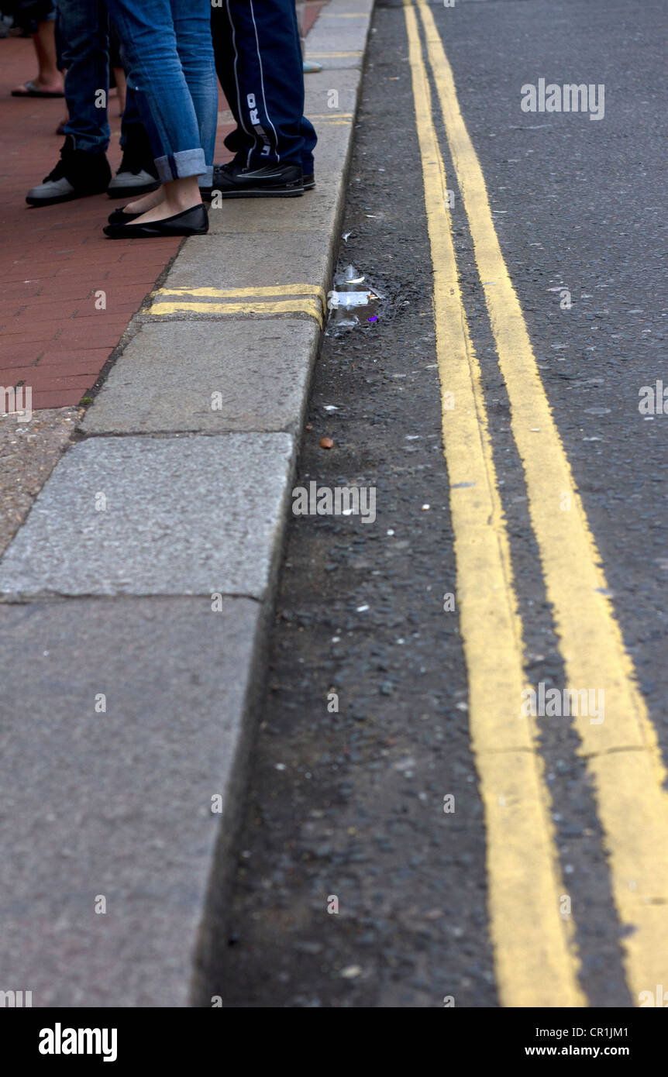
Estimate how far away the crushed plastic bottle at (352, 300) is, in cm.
432.4
